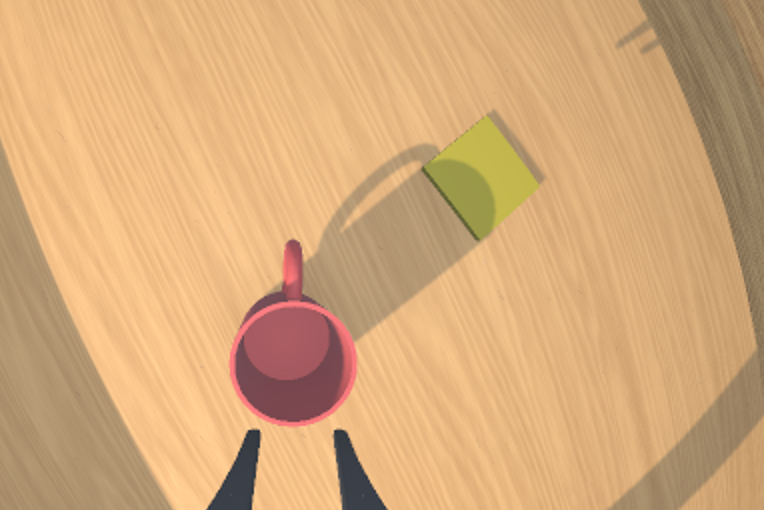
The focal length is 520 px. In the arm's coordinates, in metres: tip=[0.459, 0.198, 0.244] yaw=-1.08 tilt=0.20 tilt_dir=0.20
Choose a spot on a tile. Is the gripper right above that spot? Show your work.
Tile: at (481, 179)
Spot straight below the gripper: (279, 332)
Offset right in the image ≈ 0.161 m
Offset up in the image ≈ 0.123 m
Image right, in the arm's axes = (cos(yaw), sin(yaw)) = (cos(-1.08), sin(-1.08)) = (0.471, -0.882)
Image up, in the arm's axes = (-sin(yaw), cos(yaw)) = (0.882, 0.471)
Move = offset right · image right + offset up · image up = 0.161 · (0.471, -0.882) + 0.123 · (0.882, 0.471) = (0.184, -0.084) m
Goal = tip + move = (0.459, 0.198) + (0.184, -0.084) = (0.643, 0.114) m
Length of the move = √(0.184² + (-0.084)²) = 0.202 m
Lined up (within 0.02 m)? 0.202 ≥ 0.02, so no
